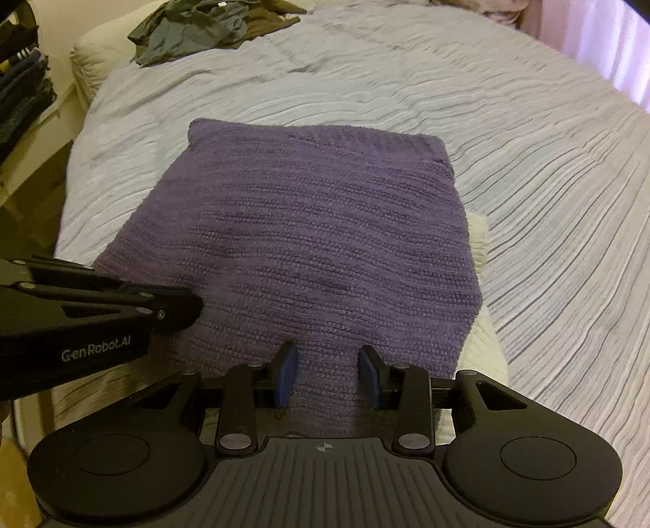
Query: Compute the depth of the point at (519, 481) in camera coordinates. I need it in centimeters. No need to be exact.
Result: 4cm
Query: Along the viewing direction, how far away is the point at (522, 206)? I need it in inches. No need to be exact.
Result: 9in
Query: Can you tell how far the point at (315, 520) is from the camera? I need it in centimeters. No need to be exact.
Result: 4cm
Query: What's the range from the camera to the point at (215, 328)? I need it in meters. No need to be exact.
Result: 0.14m
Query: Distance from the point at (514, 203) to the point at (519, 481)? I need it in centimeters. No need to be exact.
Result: 25cm
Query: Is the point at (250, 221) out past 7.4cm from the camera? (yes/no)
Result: Yes
